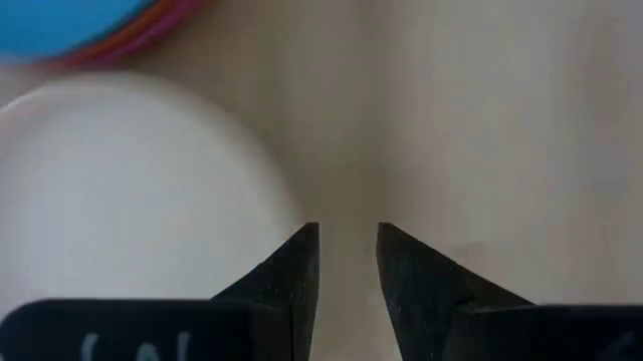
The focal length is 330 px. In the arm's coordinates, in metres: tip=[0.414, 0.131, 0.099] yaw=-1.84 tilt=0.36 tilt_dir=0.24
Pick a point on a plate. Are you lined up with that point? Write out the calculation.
Plate: at (148, 210)
Spot straight below the gripper: (368, 206)
Error right in the image ≈ -0.122 m
Error up in the image ≈ 0.001 m
Image right, in the arm's axes = (cos(yaw), sin(yaw)) = (cos(-1.84), sin(-1.84)) = (-0.266, -0.964)
Image up, in the arm's axes = (-sin(yaw), cos(yaw)) = (0.964, -0.266)
Move = error right × image right + error up × image up = -0.122 × (-0.266, -0.964) + 0.001 × (0.964, -0.266) = (0.033, 0.117) m
New position = tip + move = (0.414, 0.131) + (0.033, 0.117) = (0.447, 0.248) m
Length of the move = √(0.033² + 0.117²) = 0.122 m
Lined up (within 0.02 m)? 0.122 ≥ 0.02, so no
